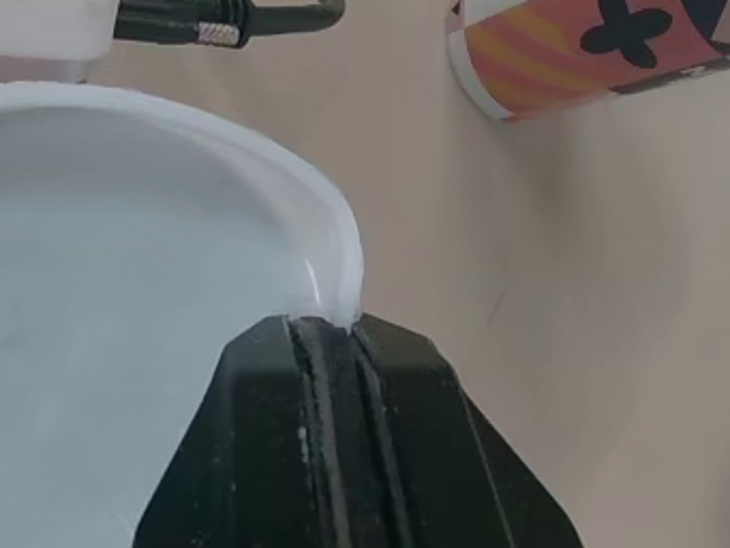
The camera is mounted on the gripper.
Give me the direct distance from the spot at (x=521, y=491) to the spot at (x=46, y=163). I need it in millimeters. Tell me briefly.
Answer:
As the crow flies, the spot at (x=521, y=491) to the spot at (x=46, y=163) is 59 mm.
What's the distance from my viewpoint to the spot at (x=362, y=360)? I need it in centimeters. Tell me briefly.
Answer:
The z-distance from the camera to the spot at (x=362, y=360) is 7.9 cm.
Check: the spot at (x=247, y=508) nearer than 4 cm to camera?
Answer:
no
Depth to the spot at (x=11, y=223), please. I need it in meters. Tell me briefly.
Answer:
The distance from the camera to the spot at (x=11, y=223) is 0.091 m.
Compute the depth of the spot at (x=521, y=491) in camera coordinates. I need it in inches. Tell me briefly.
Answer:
From the viewpoint of this photo, the spot at (x=521, y=491) is 2.7 in away.
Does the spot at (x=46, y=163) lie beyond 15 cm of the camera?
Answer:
no
